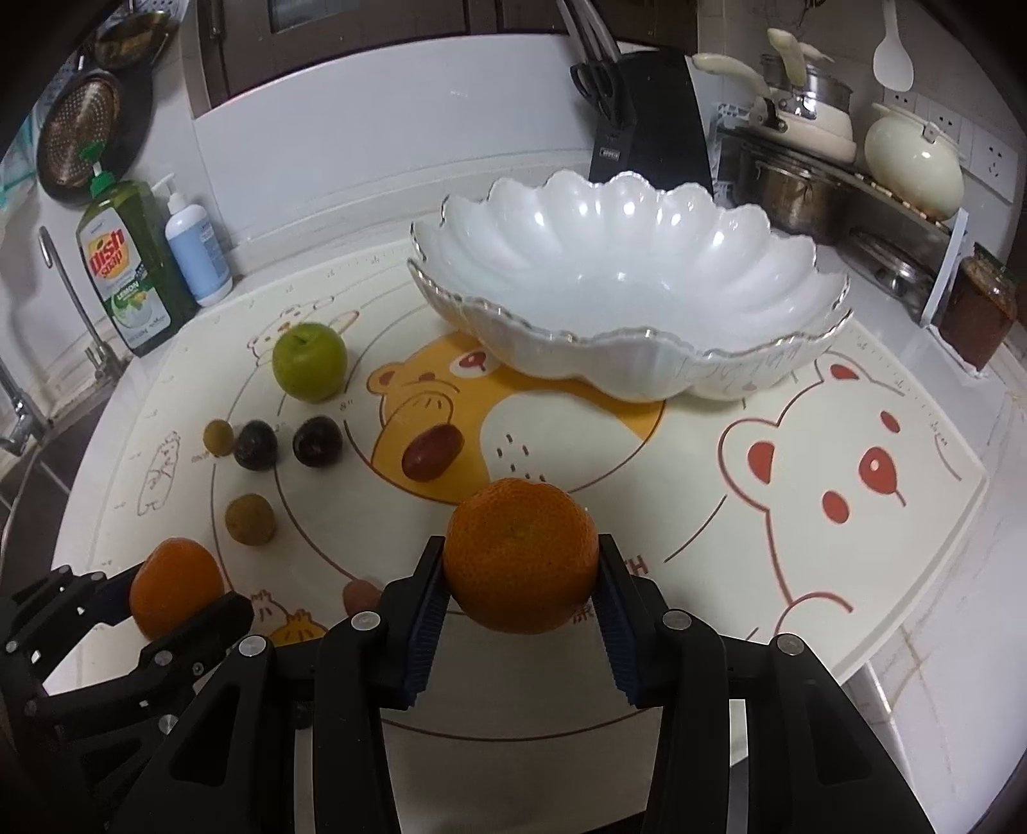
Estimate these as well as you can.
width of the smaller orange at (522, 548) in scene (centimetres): 4.2
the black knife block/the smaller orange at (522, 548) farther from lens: black knife block
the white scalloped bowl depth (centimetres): 27.4
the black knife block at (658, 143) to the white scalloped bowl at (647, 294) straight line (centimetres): 28.1
